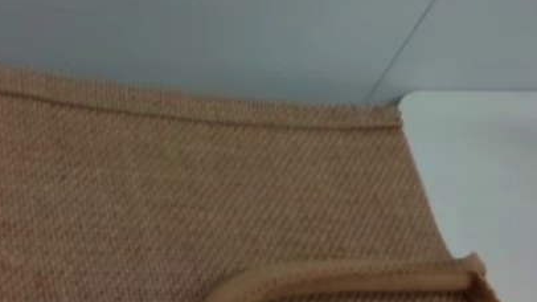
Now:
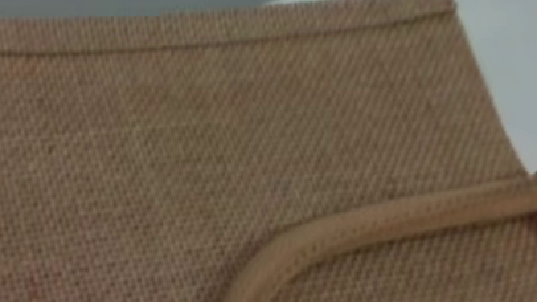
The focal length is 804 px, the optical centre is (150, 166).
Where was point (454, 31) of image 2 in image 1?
[399, 142]
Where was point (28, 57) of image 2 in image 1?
[52, 104]
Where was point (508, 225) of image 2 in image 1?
[436, 298]
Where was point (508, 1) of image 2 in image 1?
[444, 146]
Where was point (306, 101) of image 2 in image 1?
[276, 177]
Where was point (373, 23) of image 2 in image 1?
[335, 127]
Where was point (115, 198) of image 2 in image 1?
[114, 222]
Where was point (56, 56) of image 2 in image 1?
[75, 108]
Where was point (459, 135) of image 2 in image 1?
[399, 224]
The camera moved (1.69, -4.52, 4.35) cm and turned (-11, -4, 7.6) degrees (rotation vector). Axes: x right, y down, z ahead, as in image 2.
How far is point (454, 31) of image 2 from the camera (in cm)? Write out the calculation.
In image 1: (399, 142)
Lens distortion: small
Corrected for the turn = (399, 142) rotated by (11, 4, -7.6) degrees = (454, -56)
Parallax in y = -56 - 31 = -87 px
Pixels from centre = -56 - 166 = -222 px
Depth = (focal length × move down - pixels from centre × move ahead) / parallax = (804 × (-4.52) - (-222) × 4.35) / (-87) = (-3634.08 - (-965.7)) / (-87) = -2668.38 / (-87) = 30.7 cm
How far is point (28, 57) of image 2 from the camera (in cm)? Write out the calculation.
In image 1: (52, 104)
Lens distortion: small
Corrected for the turn = (52, 104) rotated by (11, 4, -7.6) degrees = (88, -44)
Parallax in y = -44 - 57 = -101 px
Pixels from centre = -44 - 166 = -210 px
Depth = (focal length × move down - pixels from centre × move ahead) / parallax = (804 × (-4.52) - (-210) × 4.35) / (-101) = (-3634.08 - (-913.5)) / (-101) = -2720.58 / (-101) = 26.9 cm
